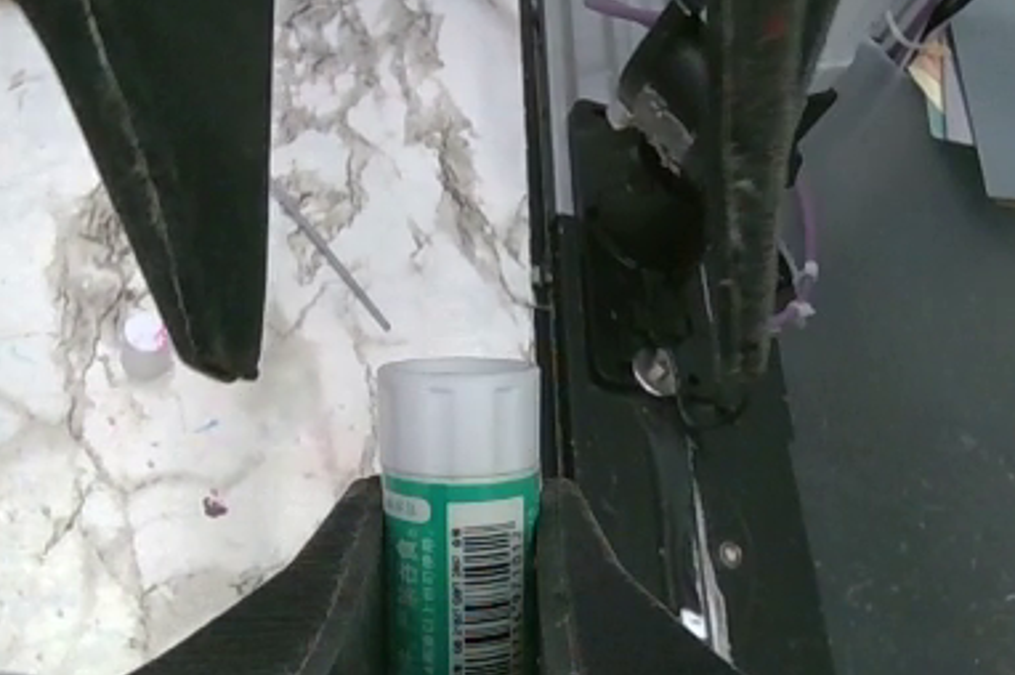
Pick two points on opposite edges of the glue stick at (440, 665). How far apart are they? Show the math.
Real size: about 1.1 cm
Edges: (391, 665), (532, 665)
Size in pixels = 532 - 391 = 141 px
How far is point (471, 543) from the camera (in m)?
0.119
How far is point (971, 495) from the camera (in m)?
0.566
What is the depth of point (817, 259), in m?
0.627
